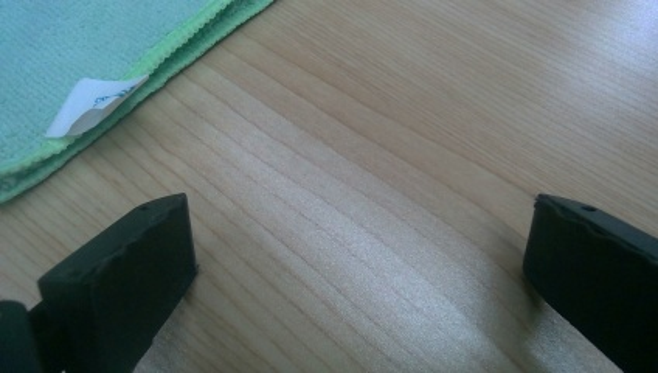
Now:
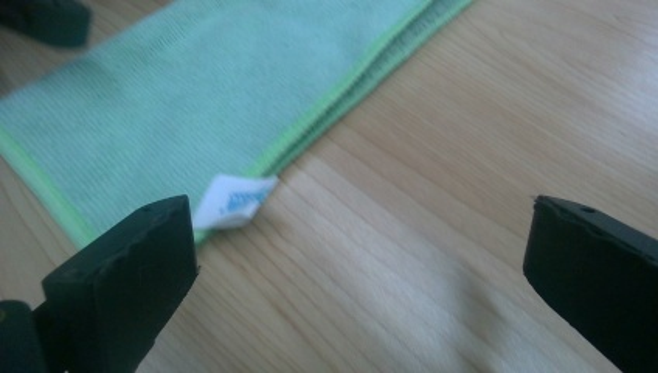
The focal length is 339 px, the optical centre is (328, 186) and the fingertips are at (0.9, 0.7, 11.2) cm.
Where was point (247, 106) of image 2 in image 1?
[126, 10]
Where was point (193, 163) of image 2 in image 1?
[54, 69]
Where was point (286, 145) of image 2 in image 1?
[169, 50]
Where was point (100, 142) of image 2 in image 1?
out of view
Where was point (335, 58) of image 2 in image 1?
out of view
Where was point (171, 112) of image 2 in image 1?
[32, 17]
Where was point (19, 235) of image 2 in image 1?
out of view
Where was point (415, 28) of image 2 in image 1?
out of view
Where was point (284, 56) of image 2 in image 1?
out of view
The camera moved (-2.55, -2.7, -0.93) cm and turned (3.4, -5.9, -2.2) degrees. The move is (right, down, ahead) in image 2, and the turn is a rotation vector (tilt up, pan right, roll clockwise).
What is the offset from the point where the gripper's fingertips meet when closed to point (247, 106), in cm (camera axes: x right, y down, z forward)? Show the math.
Same point in image 1: (126, 10)
Lens distortion: small
Without the rotation = (126, 10) rotated by (-3.4, 5.9, 2.2) degrees = (181, 37)
Disparity in y = 37 − 106 = -69 px
Pixels from centre = 37 − 186 = -149 px
Depth = (focal length × move down − pixels from centre × move ahead) ÷ disparity = (339 × (-2.7) − (-149) × (-0.93)) ÷ (-69) = (-915.3 − 138.57) ÷ (-69) = -1053.87 ÷ (-69) = 15.3 cm
Right of the camera = (x − centre x) × depth ÷ focal length = (247 − 328) × 15.3 ÷ 339 = -3.7 cm
Down from the camera = (y − centre y) × depth ÷ focal length = (106 − 186) × 15.3 ÷ 339 = -3.6 cm
From the fingertips = (right, down, depth) − fingertips = (-3.7, -3.6, 15.3) − (0.9, 0.7, 11.2) = (-4.6, -4.3, 4.1) cm
Is that point where the fingertips would close? no
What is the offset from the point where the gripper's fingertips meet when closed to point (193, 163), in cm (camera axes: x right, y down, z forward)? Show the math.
Same point in image 1: (54, 69)
Lens distortion: small
Without the rotation = (54, 69) rotated by (-3.4, 5.9, 2.2) degrees = (115, 90)
Disparity in x = 115 − 193 = -78 px
Pixels from centre = 115 − 328 = -213 px
Depth = (focal length × move right − pixels from centre × move ahead) ÷ disparity = (339 × (-2.55) − (-213) × (-0.93)) ÷ (-78) = (-864.45 − 198.09) ÷ (-78) = -1062.54 ÷ (-78) = 13.6 cm
Right of the camera = (x − centre x) × depth ÷ focal length = (193 − 328) × 13.6 ÷ 339 = -5.4 cm
Down from the camera = (y − centre y) × depth ÷ focal length = (163 − 186) × 13.6 ÷ 339 = -0.9 cm
From the fingertips = (right, down, depth) − fingertips = (-5.4, -0.9, 13.6) − (0.9, 0.7, 11.2) = (-6.3, -1.6, 2.4) cm
Is that point where the fingertips would close? no
